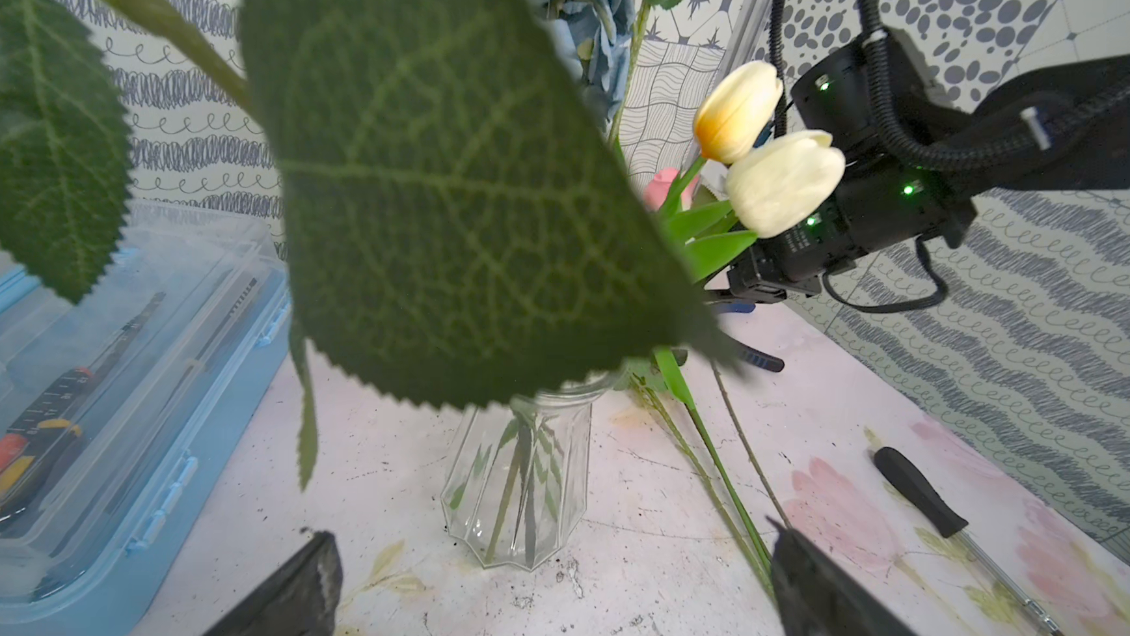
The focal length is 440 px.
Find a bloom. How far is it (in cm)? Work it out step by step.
Position in the image: (780, 182)
Edge pixels: (763, 145), (809, 214)
Apparent size = √((809 - 763)² + (214 - 145)²) = 83 px
Physical size ≈ 3.3 cm
Depth = focal length · physical size / apparent size = 440 · 3.3 / 83 = 17.5 cm
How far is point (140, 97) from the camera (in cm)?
37.9
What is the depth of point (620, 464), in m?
0.41
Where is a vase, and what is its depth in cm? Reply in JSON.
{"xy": [515, 489], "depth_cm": 27.7}
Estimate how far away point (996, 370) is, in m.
0.54
